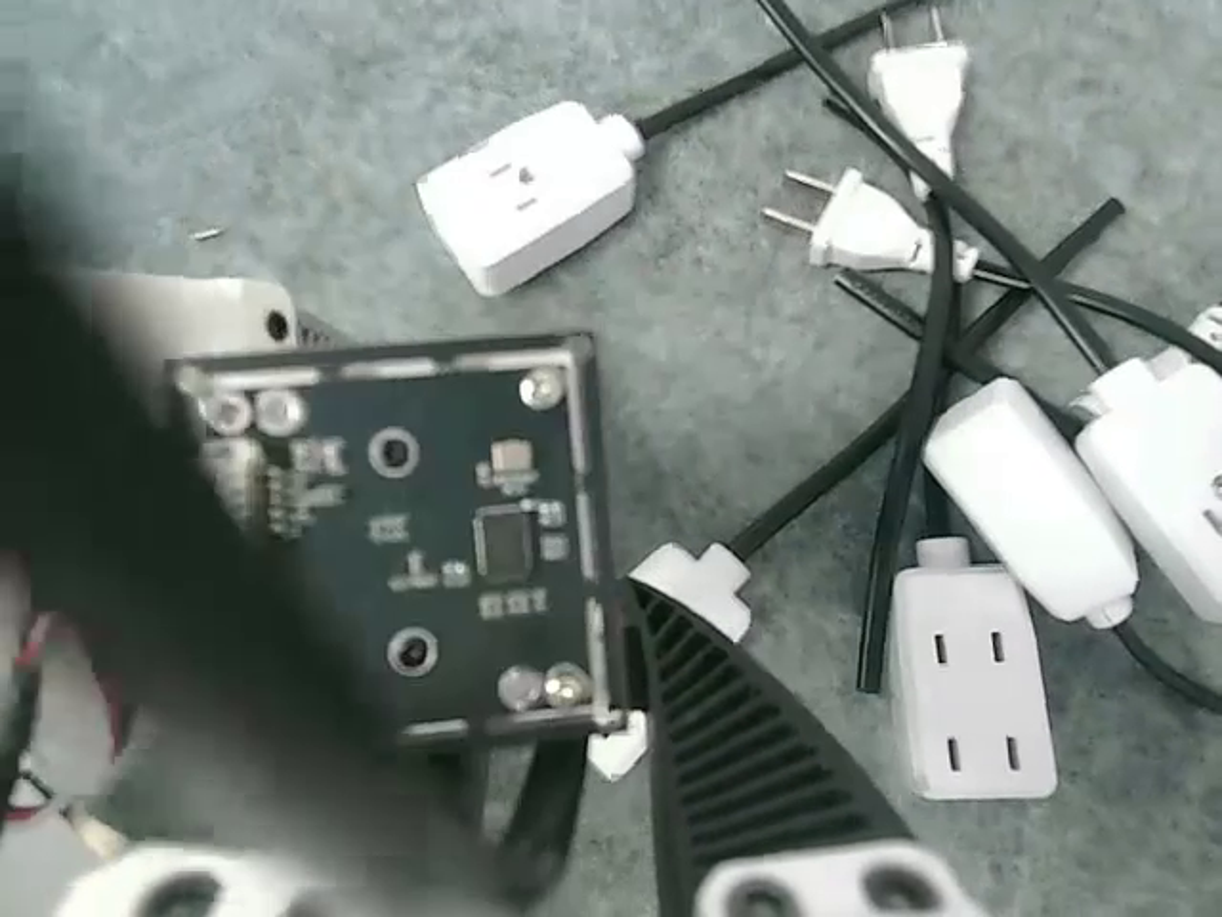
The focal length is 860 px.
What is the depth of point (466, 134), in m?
0.243
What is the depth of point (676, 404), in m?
0.222
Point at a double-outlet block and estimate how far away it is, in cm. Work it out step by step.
Location: (974, 677)
Edge pixels: (943, 539), (983, 800)
Apparent span = sqrt((983 - 943)**2 + (800 - 539)**2) = 264 px
True span ~ 5.6 cm
Depth = focal length * true span / apparent span = 860 * 5.6 / 264 = 18.2 cm
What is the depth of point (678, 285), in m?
0.228
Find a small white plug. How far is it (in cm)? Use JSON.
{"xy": [688, 579], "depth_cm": 19.8}
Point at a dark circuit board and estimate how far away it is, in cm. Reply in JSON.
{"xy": [411, 537], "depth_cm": 10.0}
